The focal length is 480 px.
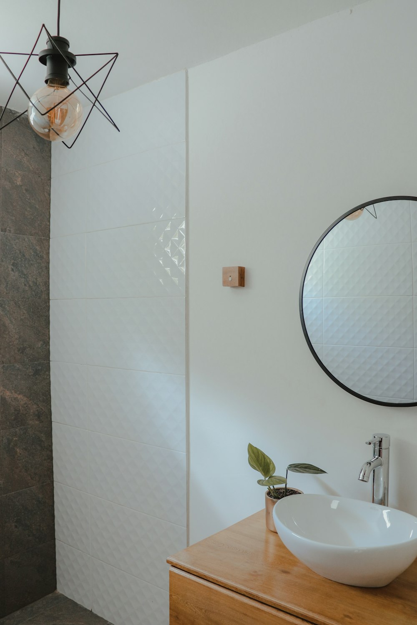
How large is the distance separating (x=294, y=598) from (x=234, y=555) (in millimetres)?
260

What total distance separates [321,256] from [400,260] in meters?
0.27

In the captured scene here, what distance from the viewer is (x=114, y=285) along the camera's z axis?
2348 mm

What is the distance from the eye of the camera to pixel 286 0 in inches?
64.4

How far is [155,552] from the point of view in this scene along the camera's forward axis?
7.13 feet

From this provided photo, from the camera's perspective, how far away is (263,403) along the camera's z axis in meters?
1.86

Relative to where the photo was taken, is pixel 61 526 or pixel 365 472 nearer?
pixel 365 472

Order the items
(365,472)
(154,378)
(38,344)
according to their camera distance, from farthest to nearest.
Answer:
(38,344), (154,378), (365,472)

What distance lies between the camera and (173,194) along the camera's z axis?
213 cm

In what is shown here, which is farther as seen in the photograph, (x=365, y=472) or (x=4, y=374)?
(x=4, y=374)

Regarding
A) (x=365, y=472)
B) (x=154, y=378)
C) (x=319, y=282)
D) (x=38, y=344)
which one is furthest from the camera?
(x=38, y=344)

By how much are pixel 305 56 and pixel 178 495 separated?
72.9 inches

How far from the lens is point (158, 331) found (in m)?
2.18

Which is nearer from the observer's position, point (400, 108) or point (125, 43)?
point (400, 108)

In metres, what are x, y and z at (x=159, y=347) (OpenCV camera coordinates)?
(-0.23, 0.16, 2.17)

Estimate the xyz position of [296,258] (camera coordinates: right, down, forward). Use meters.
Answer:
(0.33, -0.20, 1.79)

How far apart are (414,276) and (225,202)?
81cm

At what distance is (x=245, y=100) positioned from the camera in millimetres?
1926

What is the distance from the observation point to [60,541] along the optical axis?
2611 millimetres

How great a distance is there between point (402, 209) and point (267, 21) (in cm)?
87

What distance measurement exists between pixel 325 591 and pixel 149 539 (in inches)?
47.0

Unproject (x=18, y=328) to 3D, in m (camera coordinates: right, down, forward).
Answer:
(-1.00, 0.09, 2.49)

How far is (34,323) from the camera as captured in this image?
8.44 ft
